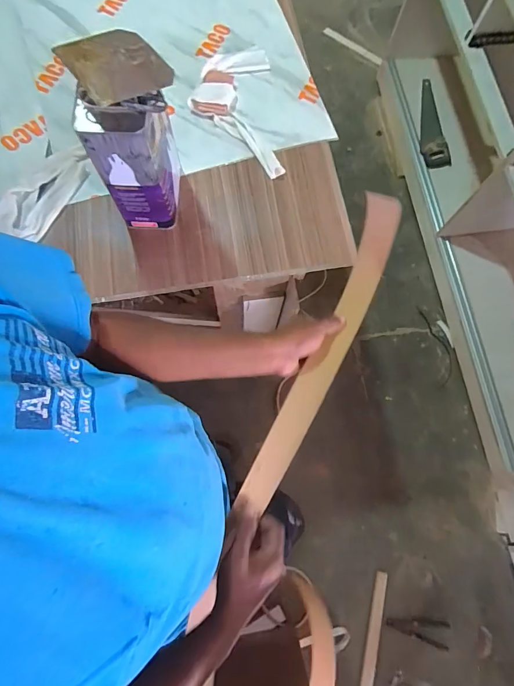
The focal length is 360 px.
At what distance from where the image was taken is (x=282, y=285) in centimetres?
110.5

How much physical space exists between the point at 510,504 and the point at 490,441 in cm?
22.8

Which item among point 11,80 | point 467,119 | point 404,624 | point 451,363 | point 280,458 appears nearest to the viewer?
point 280,458

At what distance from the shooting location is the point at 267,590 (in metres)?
0.444

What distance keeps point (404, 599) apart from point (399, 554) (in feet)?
0.460

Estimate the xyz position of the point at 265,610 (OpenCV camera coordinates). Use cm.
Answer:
(3.2, 95.0, 129.7)

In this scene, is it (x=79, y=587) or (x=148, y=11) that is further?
(x=148, y=11)

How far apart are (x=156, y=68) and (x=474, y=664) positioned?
1912mm

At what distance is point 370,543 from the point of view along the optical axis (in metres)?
1.370

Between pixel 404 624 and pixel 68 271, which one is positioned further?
pixel 404 624

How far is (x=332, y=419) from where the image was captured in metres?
1.558

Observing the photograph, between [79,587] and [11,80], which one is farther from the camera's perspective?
[11,80]

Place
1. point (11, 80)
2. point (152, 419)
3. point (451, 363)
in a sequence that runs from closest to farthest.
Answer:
point (152, 419) < point (11, 80) < point (451, 363)

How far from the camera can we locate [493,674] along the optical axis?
4.117 ft

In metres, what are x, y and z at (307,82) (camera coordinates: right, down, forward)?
(0.122, -0.624, 0.875)

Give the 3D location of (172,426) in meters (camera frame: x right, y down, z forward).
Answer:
(-0.091, 0.089, 0.390)

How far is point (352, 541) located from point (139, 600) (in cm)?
129.7

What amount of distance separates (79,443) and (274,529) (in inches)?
12.86

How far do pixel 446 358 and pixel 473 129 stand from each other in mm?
1110

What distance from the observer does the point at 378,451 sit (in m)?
1.493

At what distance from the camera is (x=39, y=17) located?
2.912 feet

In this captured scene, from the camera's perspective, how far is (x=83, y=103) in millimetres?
520

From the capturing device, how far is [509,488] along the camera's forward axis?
134.9cm
